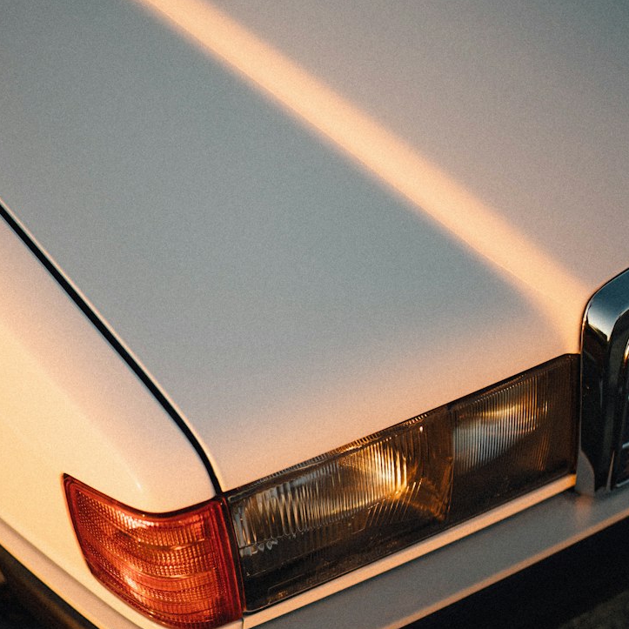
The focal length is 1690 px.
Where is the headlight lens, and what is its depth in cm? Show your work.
Location: (403, 485)
Edges: (243, 558), (573, 404)
Span in the image = sqrt((573 - 243)^2 + (558 - 404)^2) = 364 px
True span ≈ 34.7 cm
Distance from the camera = focal length * true span / span in the image = 1690 * 34.7 / 364 = 161.1 cm
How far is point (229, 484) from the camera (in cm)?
151.3
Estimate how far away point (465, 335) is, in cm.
157.2
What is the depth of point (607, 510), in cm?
170.0
